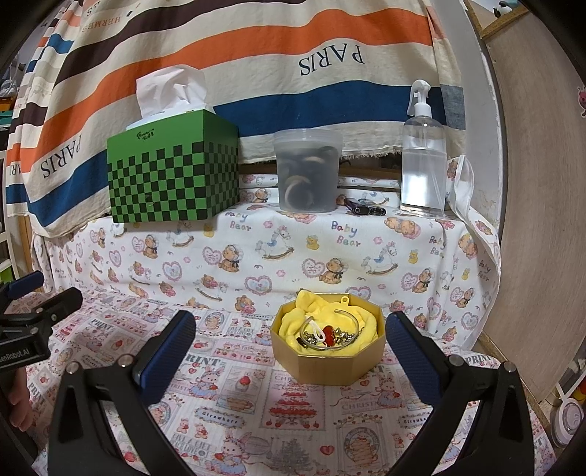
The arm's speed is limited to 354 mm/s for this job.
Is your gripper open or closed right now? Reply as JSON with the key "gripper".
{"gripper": "open"}
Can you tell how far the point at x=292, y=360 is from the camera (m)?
Approximately 0.192 m
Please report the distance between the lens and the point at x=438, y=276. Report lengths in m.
Approximately 0.250 m
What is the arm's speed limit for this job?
The arm's speed limit is 354 mm/s.
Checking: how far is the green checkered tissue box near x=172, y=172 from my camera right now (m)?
Approximately 0.230 m
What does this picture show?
Your open gripper faces a table covered in patterned cloth, with a tan octagonal box holding yellow fabric and jewelry in front of a green checkered tissue box, a grey translucent container and a clear pump bottle.
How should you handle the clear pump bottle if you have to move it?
Keep it upright; don't press the pump.
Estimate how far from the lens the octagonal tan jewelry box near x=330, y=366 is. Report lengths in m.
Approximately 0.176 m
